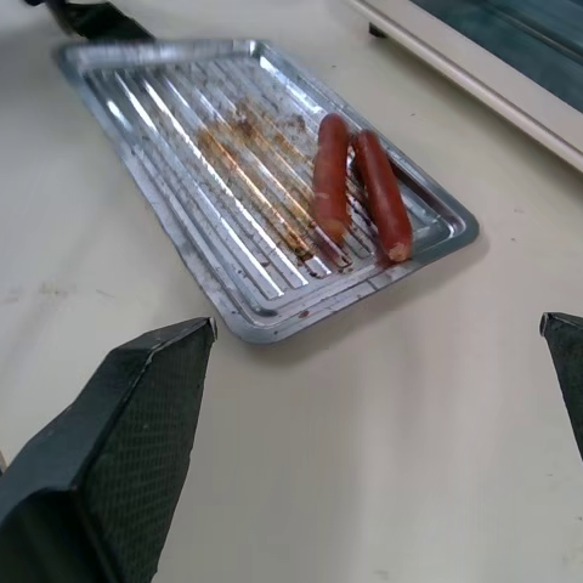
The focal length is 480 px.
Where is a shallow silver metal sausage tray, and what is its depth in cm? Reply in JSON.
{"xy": [210, 122], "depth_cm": 30.4}
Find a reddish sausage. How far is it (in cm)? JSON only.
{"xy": [385, 203], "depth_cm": 24.4}
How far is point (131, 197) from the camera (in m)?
0.262
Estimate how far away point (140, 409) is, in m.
0.068
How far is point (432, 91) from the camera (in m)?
0.381
